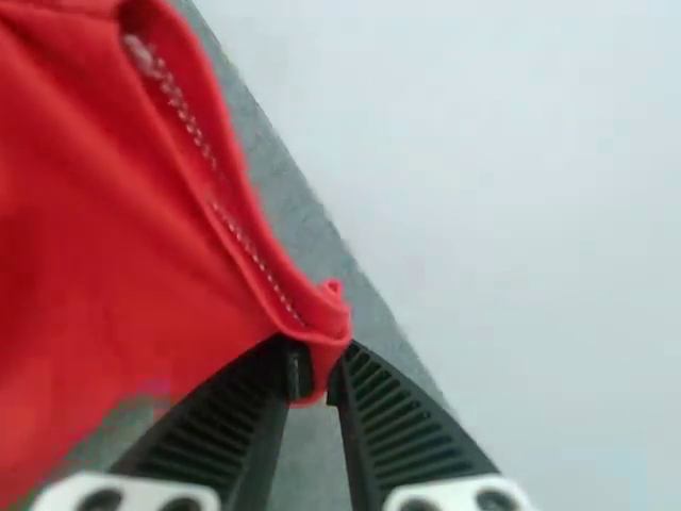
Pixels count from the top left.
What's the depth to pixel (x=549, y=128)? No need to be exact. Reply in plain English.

Roughly 34 centimeters from the viewpoint.

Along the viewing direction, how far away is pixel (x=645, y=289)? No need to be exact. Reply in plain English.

Depth: 38 centimeters.

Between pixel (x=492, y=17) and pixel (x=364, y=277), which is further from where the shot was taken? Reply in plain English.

Pixel (x=364, y=277) is the more distant one.

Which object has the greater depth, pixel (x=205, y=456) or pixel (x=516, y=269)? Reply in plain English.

My answer is pixel (x=516, y=269).

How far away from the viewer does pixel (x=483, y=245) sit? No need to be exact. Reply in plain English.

Estimated at 40 centimeters.

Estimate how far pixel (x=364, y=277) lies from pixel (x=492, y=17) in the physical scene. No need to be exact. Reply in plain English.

Close to 24 centimeters.

